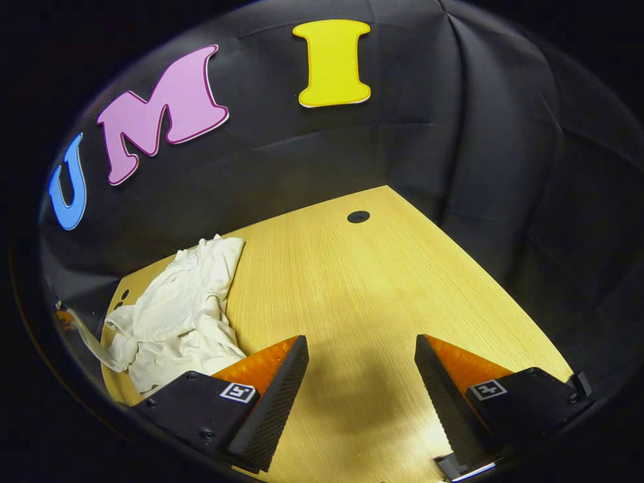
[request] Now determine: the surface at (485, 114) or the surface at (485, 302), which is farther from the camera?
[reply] The surface at (485, 114) sits farther back.
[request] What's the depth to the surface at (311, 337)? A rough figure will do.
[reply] That's 28 cm.
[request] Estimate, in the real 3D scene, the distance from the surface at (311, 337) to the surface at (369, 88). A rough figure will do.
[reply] Estimated: 58 cm.
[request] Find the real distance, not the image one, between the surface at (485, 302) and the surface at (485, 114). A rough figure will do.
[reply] 49 cm
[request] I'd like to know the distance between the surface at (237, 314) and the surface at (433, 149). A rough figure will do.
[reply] Somewhere around 65 cm.
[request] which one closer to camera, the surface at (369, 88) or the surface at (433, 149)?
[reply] I'd say the surface at (369, 88).
